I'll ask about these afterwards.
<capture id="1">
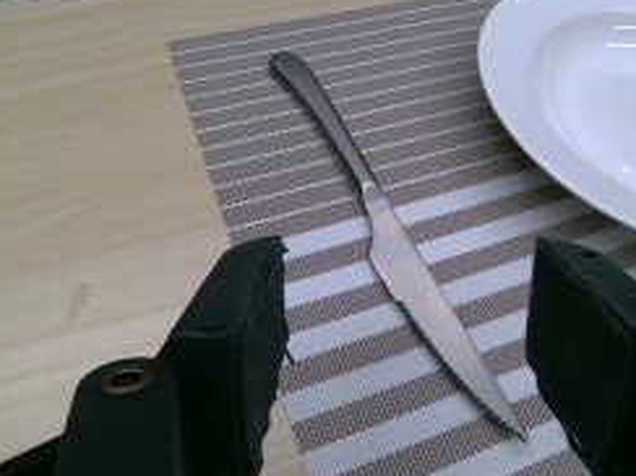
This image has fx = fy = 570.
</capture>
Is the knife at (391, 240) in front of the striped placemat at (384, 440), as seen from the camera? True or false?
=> False.
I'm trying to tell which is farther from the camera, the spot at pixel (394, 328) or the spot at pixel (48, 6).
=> The spot at pixel (48, 6).
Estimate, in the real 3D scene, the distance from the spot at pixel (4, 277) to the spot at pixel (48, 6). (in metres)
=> ~0.186 m.
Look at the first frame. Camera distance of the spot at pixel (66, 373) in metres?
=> ~0.213 m.
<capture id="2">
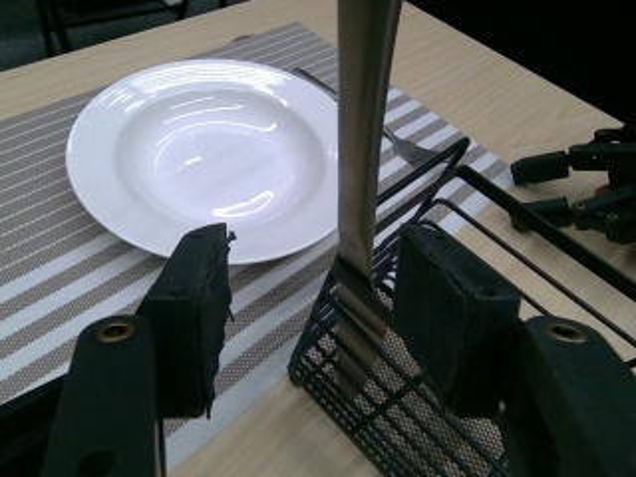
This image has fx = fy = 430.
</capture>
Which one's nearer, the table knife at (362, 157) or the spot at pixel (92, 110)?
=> The table knife at (362, 157).
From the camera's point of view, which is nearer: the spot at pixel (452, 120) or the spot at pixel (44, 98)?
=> The spot at pixel (44, 98).
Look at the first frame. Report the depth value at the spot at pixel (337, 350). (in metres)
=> ~0.219 m.
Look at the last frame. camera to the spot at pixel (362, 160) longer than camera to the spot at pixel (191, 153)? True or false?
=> False.
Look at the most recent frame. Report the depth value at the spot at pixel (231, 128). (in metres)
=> ~0.353 m.
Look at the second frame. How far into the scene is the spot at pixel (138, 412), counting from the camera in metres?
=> ~0.052 m.
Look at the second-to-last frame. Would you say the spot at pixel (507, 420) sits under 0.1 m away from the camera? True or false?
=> False.
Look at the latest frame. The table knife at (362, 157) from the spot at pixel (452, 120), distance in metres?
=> ~0.362 m.
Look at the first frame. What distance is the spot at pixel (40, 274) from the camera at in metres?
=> ~0.237 m.
